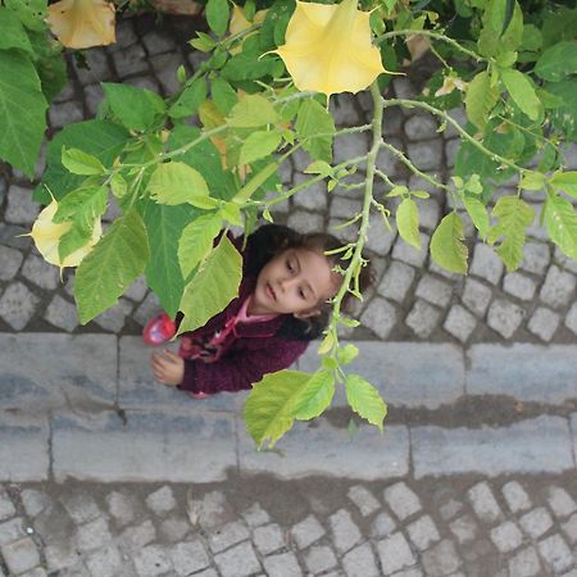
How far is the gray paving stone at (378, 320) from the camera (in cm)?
306.4
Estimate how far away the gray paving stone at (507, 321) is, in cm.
317.8
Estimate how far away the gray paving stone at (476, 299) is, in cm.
315.0
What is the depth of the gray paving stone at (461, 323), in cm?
313.9
